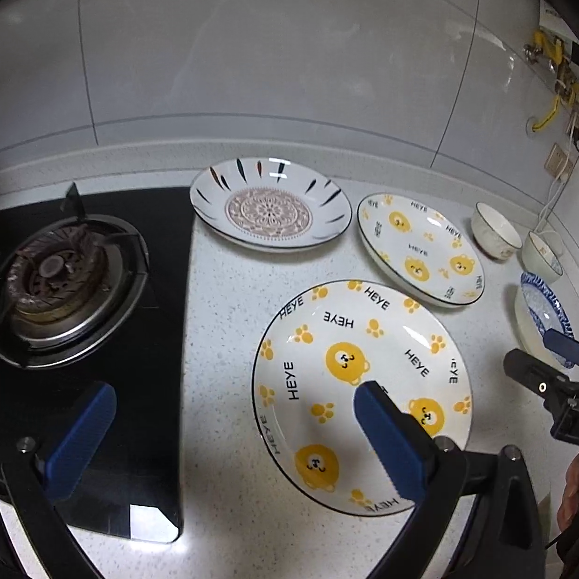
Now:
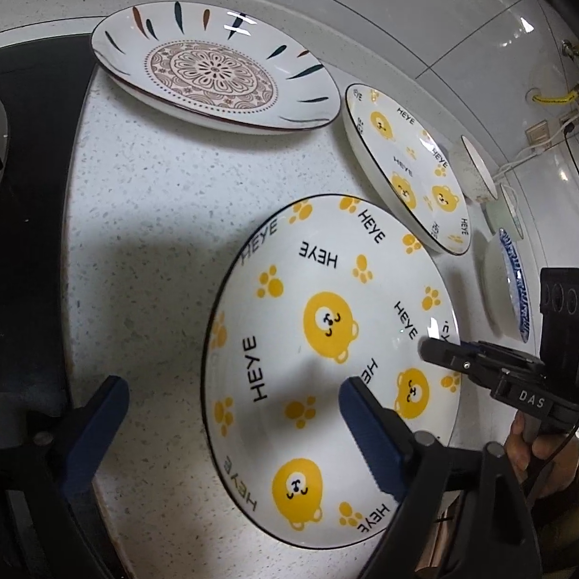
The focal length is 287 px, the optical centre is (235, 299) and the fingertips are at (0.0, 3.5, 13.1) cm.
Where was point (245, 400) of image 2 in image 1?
[283, 396]
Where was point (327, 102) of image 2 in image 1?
[344, 218]
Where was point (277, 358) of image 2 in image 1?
[306, 377]
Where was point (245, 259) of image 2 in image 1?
[283, 317]
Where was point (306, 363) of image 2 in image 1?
[328, 382]
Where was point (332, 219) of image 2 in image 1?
[344, 296]
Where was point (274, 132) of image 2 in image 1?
[308, 248]
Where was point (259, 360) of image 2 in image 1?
[294, 376]
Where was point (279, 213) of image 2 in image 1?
[304, 293]
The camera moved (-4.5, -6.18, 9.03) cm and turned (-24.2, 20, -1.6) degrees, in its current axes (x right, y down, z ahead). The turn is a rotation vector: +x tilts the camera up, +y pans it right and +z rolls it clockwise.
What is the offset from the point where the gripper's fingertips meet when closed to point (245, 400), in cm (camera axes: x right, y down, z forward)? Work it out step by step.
In image 1: (283, 396)
Lens distortion: small
Without the rotation = (283, 396) rotated by (24.2, -20, 1.6) degrees = (179, 270)
Shift in y = 270 − 400 = -130 px
Pixels from centre = 270 − 299 = -29 px
Depth = (focal length × move down − pixels from centre × move ahead) ÷ shift = (287 × (-6.18) − (-29) × 9.03) ÷ (-130) = (-1773.66 − (-261.87)) ÷ (-130) = -1511.79 ÷ (-130) = 11.6 cm
Right of the camera = (x − centre x) × depth ÷ focal length = (245 − 235) × 11.6 ÷ 287 = 0.4 cm
Down from the camera = (y − centre y) × depth ÷ focal length = (400 − 299) × 11.6 ÷ 287 = 4.1 cm
From the fingertips = (right, down, depth) − fingertips = (0.4, 4.1, 11.6) − (0.0, 3.5, 13.1) = (0.4, 0.6, -1.5) cm
Would closing now pinch that exact spot? yes
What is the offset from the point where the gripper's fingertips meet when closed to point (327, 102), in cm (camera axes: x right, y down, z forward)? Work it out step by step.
In image 1: (344, 218)
Lens distortion: too large to triangulate
Depth ≈ 17.5 cm
Right of the camera ≈ 7.1 cm
Down from the camera ≈ -15.2 cm
From the fingertips = (right, down, depth) − fingertips = (7.1, -15.2, 17.5) − (0.0, 3.5, 13.1) = (7.1, -18.7, 4.4) cm
Would closing now pinch that exact spot? no
